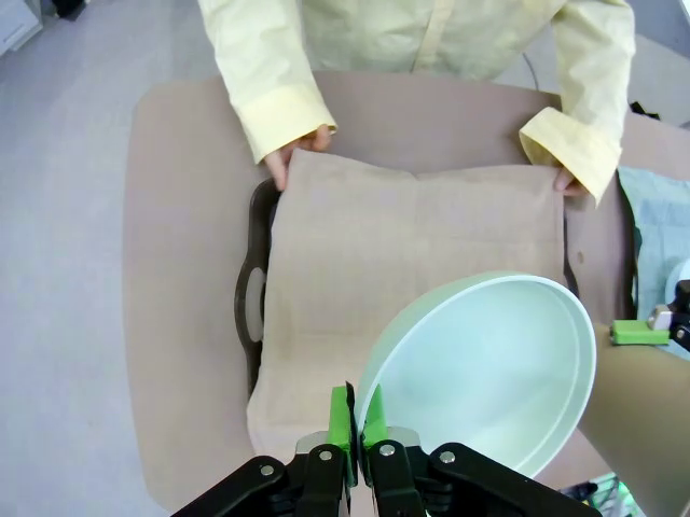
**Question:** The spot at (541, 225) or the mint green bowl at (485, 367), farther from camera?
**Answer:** The spot at (541, 225)

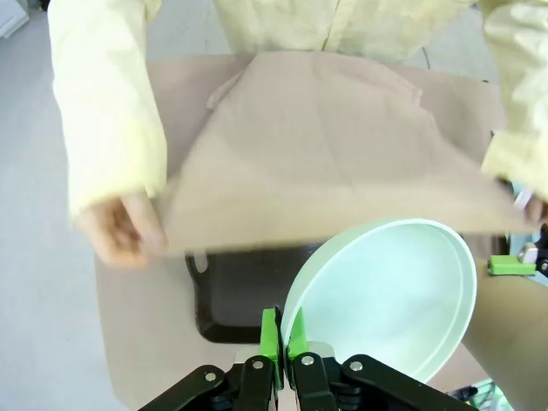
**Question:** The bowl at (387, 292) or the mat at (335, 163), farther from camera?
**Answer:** The mat

